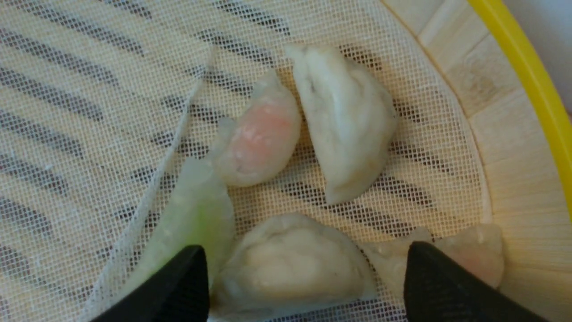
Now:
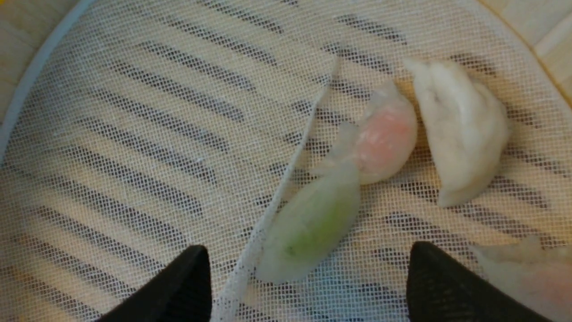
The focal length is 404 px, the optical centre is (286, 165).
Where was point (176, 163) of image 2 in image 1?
[19, 171]
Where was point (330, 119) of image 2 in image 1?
[209, 116]
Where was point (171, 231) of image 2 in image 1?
[13, 255]
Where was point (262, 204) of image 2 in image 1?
[127, 217]
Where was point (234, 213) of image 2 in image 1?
[95, 228]
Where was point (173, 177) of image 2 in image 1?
[18, 189]
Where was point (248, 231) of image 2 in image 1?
[109, 251]
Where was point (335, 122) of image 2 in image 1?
[214, 119]
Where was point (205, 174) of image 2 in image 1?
[56, 184]
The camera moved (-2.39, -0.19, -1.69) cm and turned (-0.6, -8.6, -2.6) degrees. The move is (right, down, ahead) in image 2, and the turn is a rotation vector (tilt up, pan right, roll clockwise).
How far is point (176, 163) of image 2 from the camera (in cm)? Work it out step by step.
Same point in image 1: (19, 171)
Lens distortion: small
Corrected for the turn = (19, 171) rotated by (0.6, 8.6, 2.6) degrees = (99, 157)
Parallax in x = 99 - 176 = -77 px
Pixels from centre = 99 - 286 = -187 px
Depth = (focal length · move right - pixels from centre · move ahead) / parallax = (404 · (-2.39) - (-187) · (-1.69)) / (-77) = (-965.56 - 316.03) / (-77) = -1281.59 / (-77) = 16.6 cm
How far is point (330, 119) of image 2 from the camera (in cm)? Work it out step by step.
Same point in image 1: (209, 116)
Lens distortion: small
Corrected for the turn = (209, 116) rotated by (0.6, 8.6, 2.6) degrees = (273, 111)
Parallax in x = 273 - 330 = -57 px
Pixels from centre = 273 - 286 = -13 px
Depth = (focal length · move right - pixels from centre · move ahead) / parallax = (404 · (-2.39) - (-13) · (-1.69)) / (-57) = (-965.56 - 21.97) / (-57) = -987.53 / (-57) = 17.3 cm
